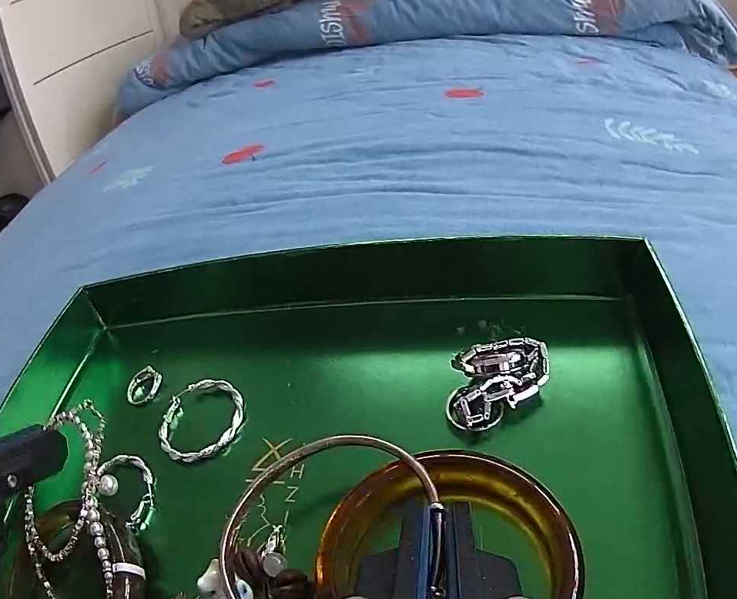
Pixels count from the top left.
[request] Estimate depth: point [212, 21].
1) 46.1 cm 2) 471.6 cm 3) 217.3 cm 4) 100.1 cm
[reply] 4
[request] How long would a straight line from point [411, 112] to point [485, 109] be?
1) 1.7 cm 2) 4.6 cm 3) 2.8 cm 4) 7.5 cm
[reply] 4
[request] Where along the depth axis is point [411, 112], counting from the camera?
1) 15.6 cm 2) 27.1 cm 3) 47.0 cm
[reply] 3
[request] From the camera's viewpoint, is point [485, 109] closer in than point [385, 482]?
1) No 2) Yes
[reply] 1
